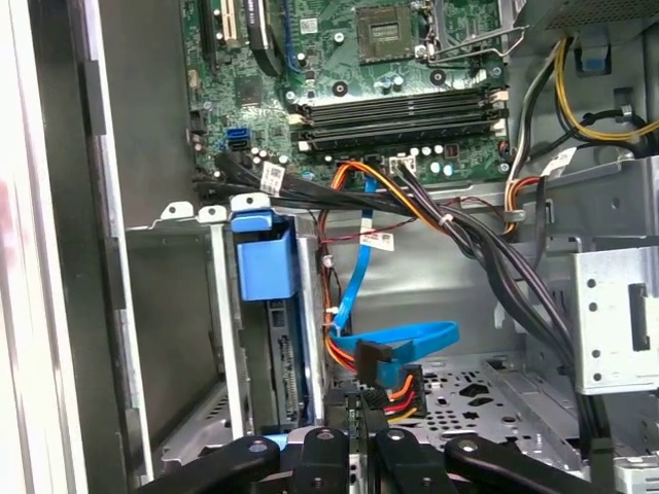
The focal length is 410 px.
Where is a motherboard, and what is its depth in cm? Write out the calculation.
Position in the image: (307, 86)
Endpoints: (189, 92), (507, 92)
Apparent span = 507 - 189 = 318 px
Physical span ≈ 24.2 cm
Depth = focal length · physical span / apparent span = 410 · 24.2 / 318 = 31.2 cm
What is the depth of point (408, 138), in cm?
30.3
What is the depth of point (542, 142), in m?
0.316
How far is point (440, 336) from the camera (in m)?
0.177
